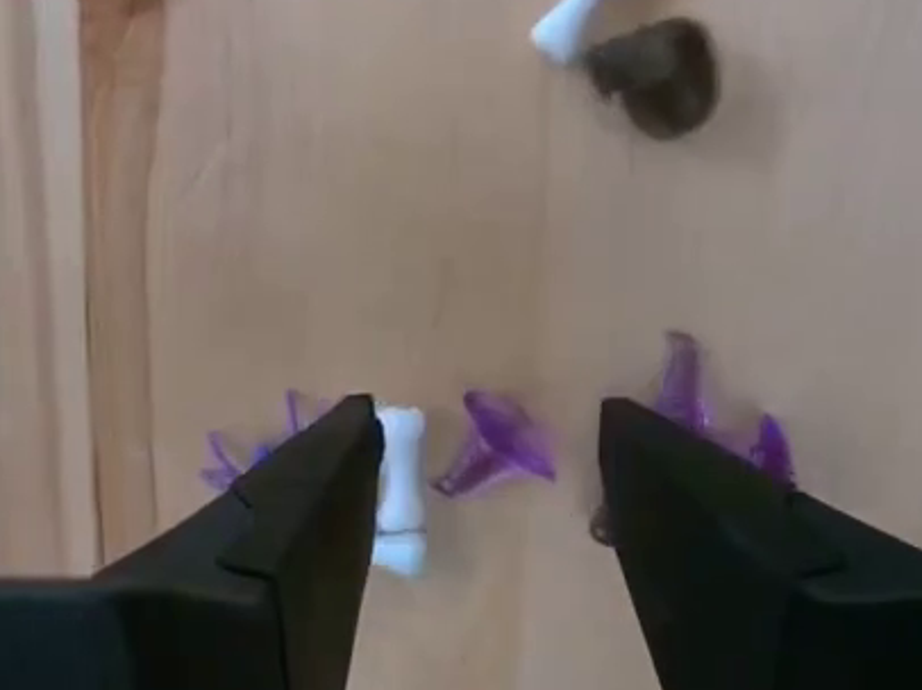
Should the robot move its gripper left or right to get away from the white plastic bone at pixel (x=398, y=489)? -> right
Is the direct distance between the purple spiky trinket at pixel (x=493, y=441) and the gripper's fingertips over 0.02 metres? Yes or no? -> yes
